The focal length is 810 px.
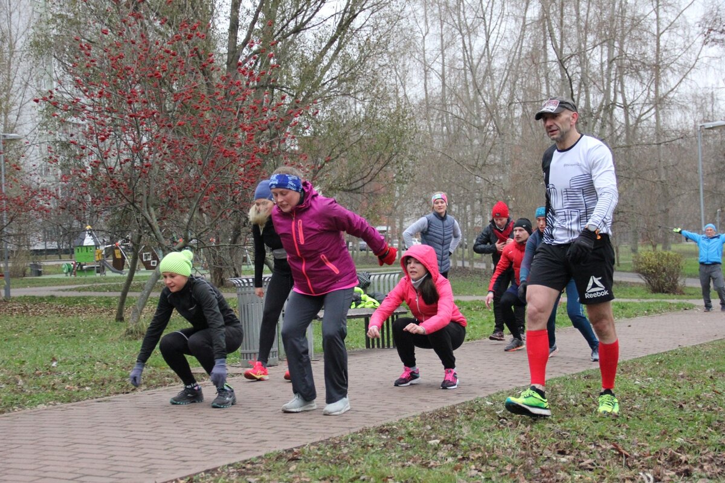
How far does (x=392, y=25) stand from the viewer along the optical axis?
22844mm

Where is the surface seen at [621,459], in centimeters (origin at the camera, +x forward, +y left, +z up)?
(478, -153, -128)

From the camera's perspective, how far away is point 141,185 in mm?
14266

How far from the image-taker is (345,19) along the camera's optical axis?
73.3 feet

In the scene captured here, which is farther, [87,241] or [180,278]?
[87,241]

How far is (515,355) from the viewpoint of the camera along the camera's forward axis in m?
9.86

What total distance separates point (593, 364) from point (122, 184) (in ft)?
28.0

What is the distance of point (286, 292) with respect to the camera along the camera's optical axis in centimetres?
778

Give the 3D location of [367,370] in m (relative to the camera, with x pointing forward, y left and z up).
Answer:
(8.91, -0.06, -1.42)

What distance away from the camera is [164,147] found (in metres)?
14.1

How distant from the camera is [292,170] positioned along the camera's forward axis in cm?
638

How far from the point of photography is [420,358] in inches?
383

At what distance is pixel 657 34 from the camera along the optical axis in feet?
97.8

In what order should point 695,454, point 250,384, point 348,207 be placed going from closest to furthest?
point 695,454, point 250,384, point 348,207

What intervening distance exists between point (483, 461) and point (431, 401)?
2.03 m

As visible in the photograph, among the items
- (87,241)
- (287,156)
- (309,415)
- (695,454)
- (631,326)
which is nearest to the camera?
(695,454)

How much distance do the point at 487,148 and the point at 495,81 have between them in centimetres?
389

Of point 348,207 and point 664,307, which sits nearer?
point 664,307

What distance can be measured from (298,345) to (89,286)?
27833 millimetres

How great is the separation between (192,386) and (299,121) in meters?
14.5

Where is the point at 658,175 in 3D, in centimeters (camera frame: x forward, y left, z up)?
(3588, -1310, 290)

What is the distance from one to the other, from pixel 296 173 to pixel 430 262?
1.79 m

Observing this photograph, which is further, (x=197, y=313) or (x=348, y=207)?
(x=348, y=207)
